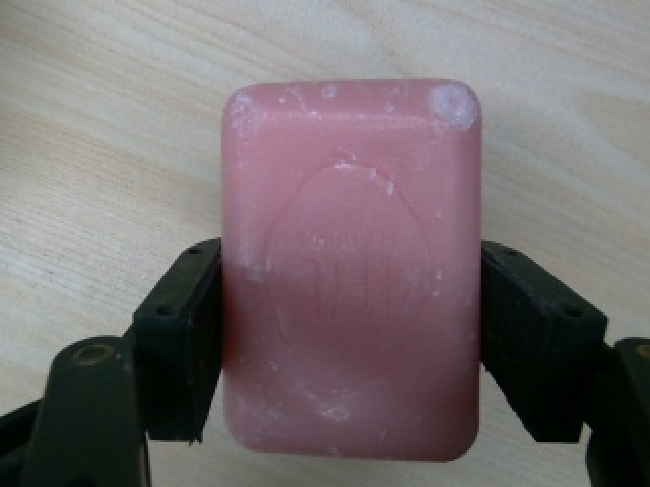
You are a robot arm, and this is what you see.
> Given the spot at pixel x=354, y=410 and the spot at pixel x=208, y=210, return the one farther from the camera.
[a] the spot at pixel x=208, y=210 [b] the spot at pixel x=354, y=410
[a]
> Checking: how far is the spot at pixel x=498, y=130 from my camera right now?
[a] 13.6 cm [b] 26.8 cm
[a]
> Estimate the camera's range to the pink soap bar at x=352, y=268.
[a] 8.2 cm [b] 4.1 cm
[a]
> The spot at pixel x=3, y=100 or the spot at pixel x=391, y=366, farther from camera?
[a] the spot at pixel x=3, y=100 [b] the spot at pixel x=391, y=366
[a]
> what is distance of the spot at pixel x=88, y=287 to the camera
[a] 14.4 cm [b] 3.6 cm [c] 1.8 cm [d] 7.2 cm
[a]
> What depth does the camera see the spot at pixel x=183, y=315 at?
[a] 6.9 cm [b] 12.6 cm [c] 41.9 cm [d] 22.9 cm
[a]
